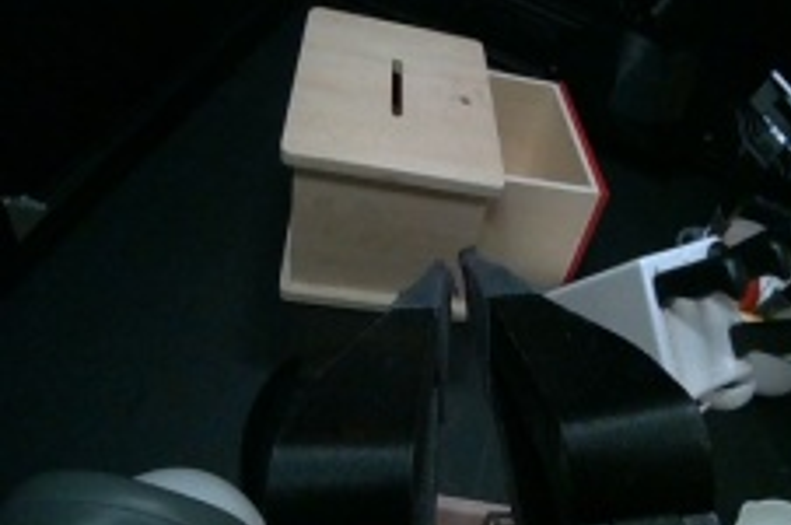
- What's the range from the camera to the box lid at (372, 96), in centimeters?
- Roughly 36.6 cm.
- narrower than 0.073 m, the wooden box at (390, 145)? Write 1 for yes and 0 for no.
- 0
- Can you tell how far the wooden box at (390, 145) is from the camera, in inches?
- Its depth is about 13.4 in.
